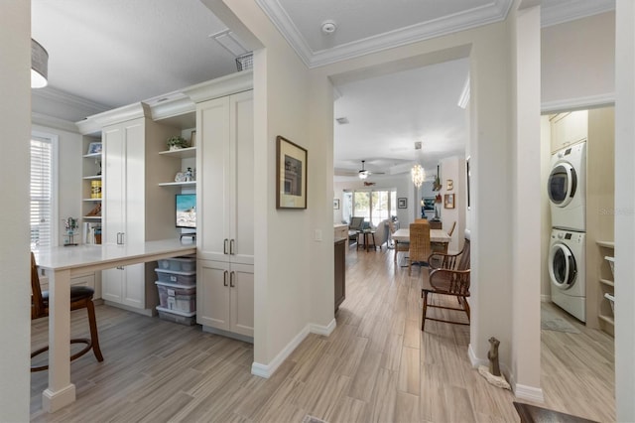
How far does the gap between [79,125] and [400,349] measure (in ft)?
16.4

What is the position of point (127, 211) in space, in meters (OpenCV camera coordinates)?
(-2.39, 0.01, 3.15)

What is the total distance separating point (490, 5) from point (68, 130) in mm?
5082

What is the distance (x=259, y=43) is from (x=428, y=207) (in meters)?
10.2

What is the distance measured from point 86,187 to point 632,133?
208 inches

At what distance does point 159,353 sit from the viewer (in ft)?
7.41

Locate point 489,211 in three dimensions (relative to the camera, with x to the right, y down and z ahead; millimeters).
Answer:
(1336, -4, 1943)

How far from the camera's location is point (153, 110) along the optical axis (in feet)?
10.0

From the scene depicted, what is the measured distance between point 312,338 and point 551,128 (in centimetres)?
391

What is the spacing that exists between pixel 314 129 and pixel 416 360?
2325mm

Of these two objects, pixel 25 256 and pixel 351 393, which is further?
pixel 351 393

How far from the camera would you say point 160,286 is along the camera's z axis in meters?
2.87

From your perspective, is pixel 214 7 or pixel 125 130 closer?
pixel 214 7

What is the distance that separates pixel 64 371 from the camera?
1699 millimetres

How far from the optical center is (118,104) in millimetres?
3621

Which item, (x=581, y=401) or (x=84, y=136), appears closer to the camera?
(x=581, y=401)

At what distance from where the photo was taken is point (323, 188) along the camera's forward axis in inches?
99.9

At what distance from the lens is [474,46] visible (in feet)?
6.59

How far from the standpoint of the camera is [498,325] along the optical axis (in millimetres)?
1943

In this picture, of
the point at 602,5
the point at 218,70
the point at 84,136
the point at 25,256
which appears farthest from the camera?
the point at 84,136

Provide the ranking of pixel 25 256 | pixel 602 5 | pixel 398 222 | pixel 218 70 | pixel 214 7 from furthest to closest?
pixel 398 222 → pixel 218 70 → pixel 602 5 → pixel 214 7 → pixel 25 256

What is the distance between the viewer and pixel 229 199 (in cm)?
246

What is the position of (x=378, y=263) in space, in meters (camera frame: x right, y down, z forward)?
(1.47, 1.25, 6.02)
